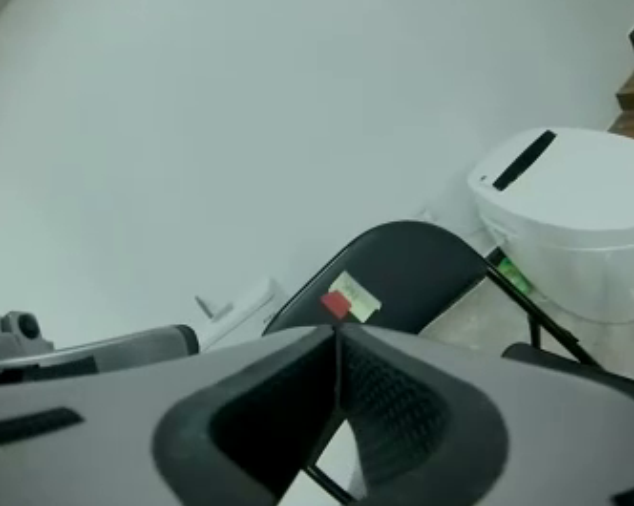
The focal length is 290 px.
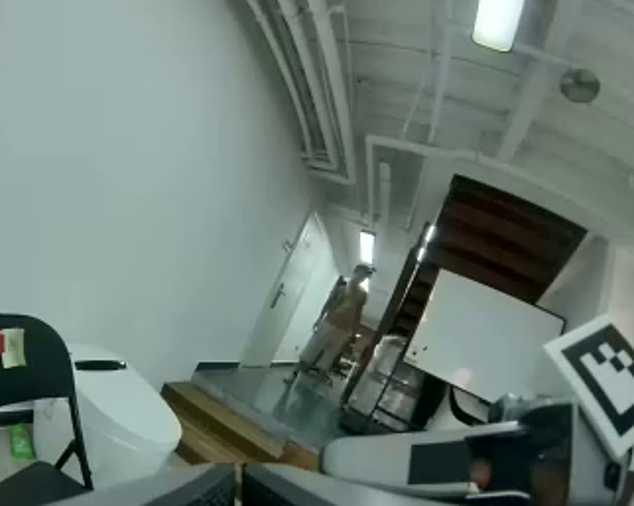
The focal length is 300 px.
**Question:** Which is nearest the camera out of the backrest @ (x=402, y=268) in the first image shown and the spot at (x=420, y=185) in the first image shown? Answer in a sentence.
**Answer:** For the backrest @ (x=402, y=268) in the first image shown versus the spot at (x=420, y=185) in the first image shown, closer to the camera is the backrest @ (x=402, y=268) in the first image shown.

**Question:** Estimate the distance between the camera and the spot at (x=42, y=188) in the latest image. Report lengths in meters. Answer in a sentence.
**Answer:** The spot at (x=42, y=188) in the latest image lies at roughly 0.852 m from the camera.

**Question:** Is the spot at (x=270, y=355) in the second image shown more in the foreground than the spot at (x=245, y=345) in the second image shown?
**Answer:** no

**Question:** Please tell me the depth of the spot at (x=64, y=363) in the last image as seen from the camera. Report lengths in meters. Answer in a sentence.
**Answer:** Seen from the camera, the spot at (x=64, y=363) in the last image lies at a depth of 0.504 m.

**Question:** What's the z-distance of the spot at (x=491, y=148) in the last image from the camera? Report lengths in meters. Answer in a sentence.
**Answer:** The spot at (x=491, y=148) in the last image sits 2.333 m from the camera.

